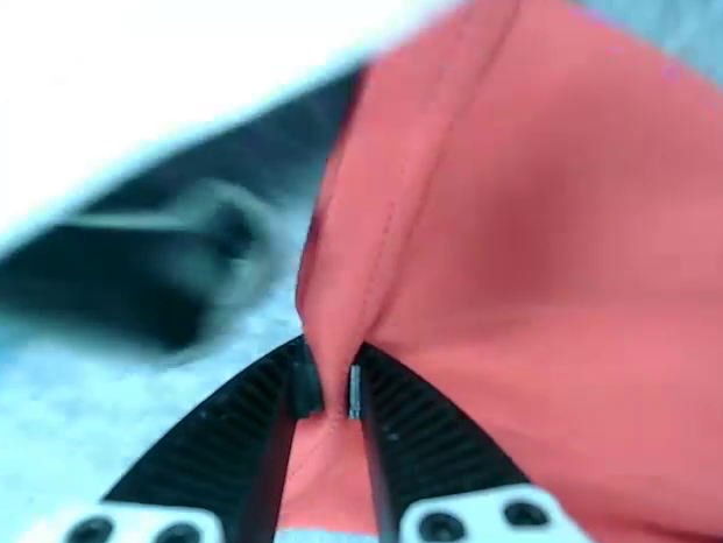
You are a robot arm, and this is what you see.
Q: How much distance separates the camera from the red shirt at (539, 258)?
A: 0.128 m.
Q: Camera-to-point at (555, 392) range?
A: 0.142 m.
Q: Let me check the distance from the red shirt at (539, 258) to the point at (447, 381).
A: 0.040 m.
Q: Range to the point at (99, 512)?
A: 0.074 m.
Q: Is the point at (647, 199) or is the point at (447, 381) the farther one from the camera?
A: The point at (447, 381).
